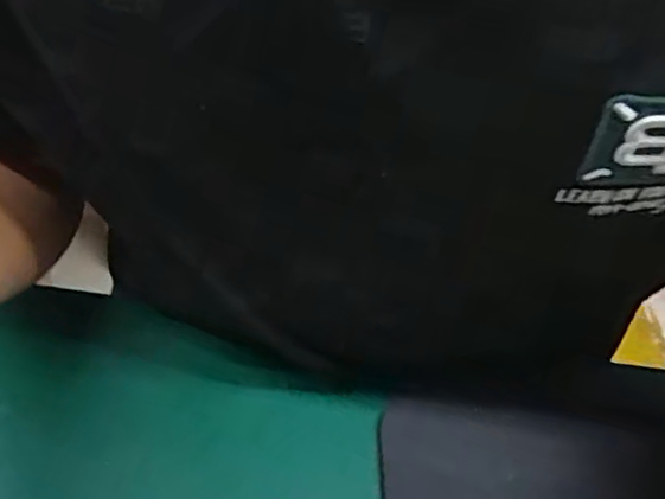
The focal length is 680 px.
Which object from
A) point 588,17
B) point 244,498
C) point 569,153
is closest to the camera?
point 588,17

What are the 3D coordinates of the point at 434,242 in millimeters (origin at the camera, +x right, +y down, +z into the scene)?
(37, -2, 274)

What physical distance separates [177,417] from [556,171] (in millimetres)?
217

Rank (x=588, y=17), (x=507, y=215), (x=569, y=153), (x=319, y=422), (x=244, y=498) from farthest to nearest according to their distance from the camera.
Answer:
(x=319, y=422) > (x=244, y=498) > (x=507, y=215) > (x=569, y=153) > (x=588, y=17)

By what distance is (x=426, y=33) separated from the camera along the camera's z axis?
0.209 meters

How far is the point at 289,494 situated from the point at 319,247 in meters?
0.129

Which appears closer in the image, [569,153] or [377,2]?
[377,2]

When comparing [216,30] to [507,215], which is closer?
[216,30]

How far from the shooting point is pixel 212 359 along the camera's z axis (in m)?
0.367

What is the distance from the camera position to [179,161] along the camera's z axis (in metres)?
0.254

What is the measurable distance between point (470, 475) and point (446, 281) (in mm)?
116

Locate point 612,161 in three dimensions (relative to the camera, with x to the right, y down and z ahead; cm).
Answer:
(8.2, -2.6, 22.6)

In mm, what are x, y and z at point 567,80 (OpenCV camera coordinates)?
(65, -48, 211)

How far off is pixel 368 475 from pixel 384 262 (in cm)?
12.1

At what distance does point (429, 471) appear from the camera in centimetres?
35.2

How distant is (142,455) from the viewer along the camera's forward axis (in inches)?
12.99

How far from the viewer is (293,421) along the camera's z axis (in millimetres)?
357

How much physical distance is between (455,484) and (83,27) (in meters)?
0.270

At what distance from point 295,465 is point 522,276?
5.67 inches

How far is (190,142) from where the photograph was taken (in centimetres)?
24.6

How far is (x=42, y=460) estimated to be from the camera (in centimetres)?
32.2

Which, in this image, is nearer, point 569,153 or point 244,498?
point 569,153

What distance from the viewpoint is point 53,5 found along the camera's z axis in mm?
222
